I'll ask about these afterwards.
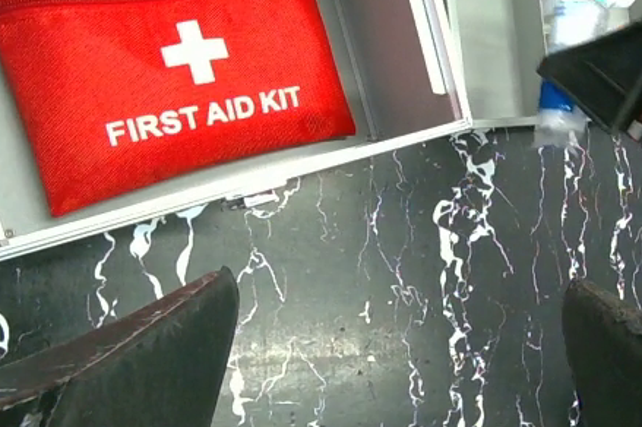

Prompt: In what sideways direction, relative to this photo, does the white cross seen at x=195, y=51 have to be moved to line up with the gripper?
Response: Right

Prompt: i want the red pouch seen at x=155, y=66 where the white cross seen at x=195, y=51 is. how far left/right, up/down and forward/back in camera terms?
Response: 1.9 centimeters right, then 1.1 centimeters up, then 1.0 centimeters forward

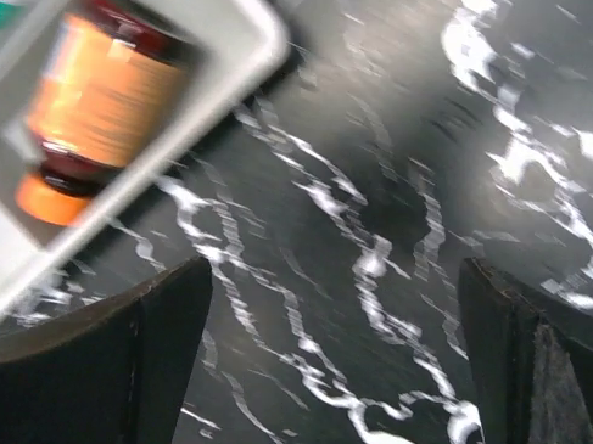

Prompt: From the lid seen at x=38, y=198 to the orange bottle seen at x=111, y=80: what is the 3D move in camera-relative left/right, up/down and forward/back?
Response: 4.3 centimeters right, then 4.4 centimeters up, then 2.3 centimeters back

